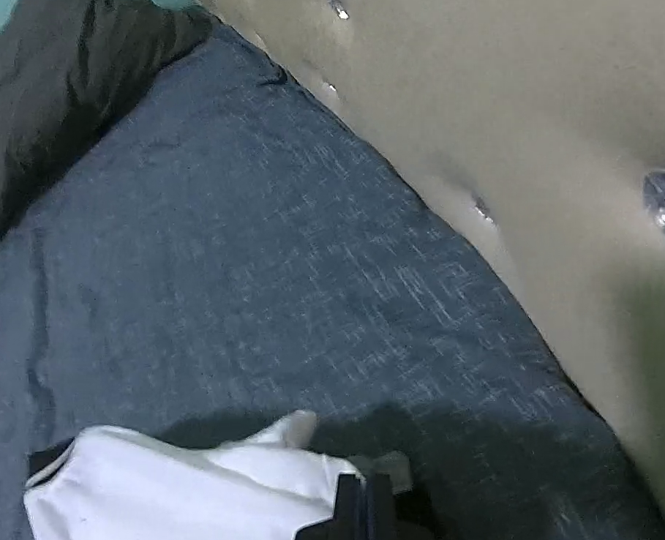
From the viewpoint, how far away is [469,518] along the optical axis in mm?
180

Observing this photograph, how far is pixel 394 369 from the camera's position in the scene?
23.8 centimetres

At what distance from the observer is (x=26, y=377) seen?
0.442 meters

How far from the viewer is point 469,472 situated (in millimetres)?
192

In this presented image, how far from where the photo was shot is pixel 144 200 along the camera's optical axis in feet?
1.585

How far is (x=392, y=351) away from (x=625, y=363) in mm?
130

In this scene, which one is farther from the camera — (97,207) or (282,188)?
(97,207)

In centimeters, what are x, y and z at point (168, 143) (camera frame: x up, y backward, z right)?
(16.2, -51.2, -19.9)

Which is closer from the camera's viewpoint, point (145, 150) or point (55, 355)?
point (55, 355)

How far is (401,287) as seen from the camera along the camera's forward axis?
26.3cm

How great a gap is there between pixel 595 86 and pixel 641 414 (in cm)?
13.1

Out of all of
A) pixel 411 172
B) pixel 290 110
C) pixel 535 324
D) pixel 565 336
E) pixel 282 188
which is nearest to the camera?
pixel 565 336

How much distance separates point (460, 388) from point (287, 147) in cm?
26.4

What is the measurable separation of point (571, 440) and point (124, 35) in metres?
0.717

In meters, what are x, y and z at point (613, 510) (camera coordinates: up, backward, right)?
(-0.104, -0.154, 0.131)

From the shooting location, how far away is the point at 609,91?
0.280 feet

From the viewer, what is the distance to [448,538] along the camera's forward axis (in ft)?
0.585

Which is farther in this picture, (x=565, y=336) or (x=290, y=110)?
(x=290, y=110)

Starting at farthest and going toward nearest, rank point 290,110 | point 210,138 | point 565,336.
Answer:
1. point 210,138
2. point 290,110
3. point 565,336

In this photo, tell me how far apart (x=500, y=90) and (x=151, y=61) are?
63.0cm

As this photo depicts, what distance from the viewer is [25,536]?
324 mm

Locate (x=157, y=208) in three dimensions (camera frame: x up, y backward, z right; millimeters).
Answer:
(74, -461, -189)

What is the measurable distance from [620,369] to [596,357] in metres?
0.018
